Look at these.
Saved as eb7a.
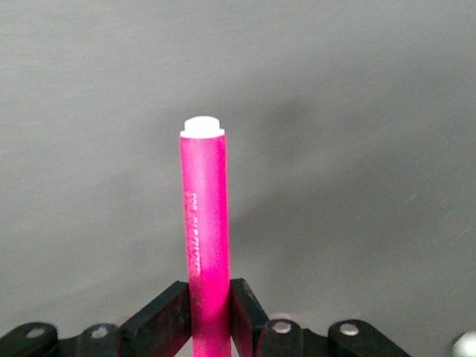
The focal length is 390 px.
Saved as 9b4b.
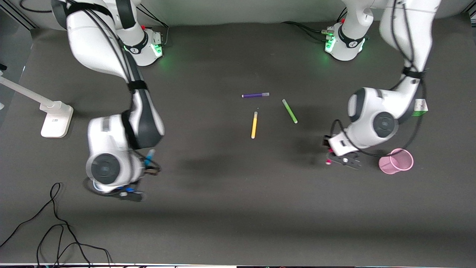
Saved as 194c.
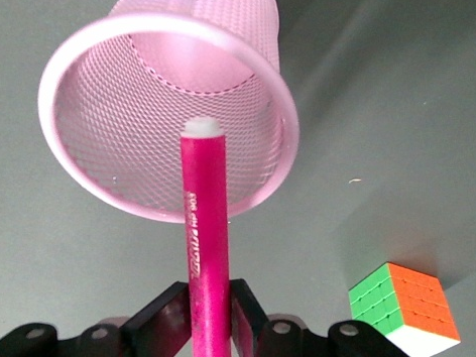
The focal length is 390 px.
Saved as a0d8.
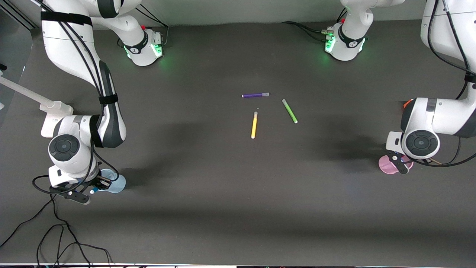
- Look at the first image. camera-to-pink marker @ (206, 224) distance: 13.4 centimeters
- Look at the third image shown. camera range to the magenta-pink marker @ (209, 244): 13.5 centimeters
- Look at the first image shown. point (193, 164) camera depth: 12.9 centimeters
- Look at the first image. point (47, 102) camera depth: 20.8 centimeters
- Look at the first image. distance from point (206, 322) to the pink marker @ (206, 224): 4.0 centimeters
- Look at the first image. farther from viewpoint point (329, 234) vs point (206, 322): point (329, 234)
